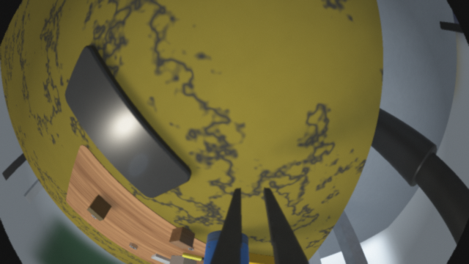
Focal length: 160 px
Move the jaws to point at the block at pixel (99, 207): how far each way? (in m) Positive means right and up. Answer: (-0.216, -0.092)
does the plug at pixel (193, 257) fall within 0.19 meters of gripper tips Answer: no
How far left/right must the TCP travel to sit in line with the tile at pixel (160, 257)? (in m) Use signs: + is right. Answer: -0.192
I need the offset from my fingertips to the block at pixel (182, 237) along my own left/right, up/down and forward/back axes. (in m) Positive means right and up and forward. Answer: (-0.080, -0.116, 0.014)
